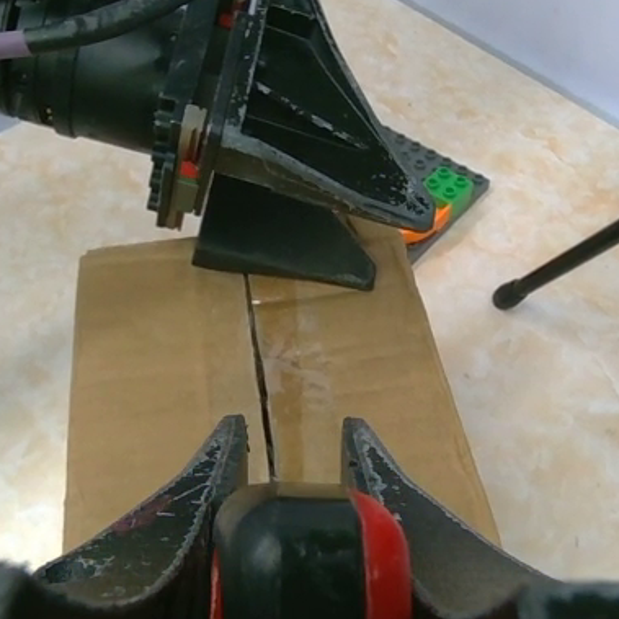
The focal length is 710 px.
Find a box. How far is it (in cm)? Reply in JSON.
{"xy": [204, 347], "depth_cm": 28.9}
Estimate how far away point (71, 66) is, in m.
0.245
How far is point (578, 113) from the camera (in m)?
0.656
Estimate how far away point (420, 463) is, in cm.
25.5
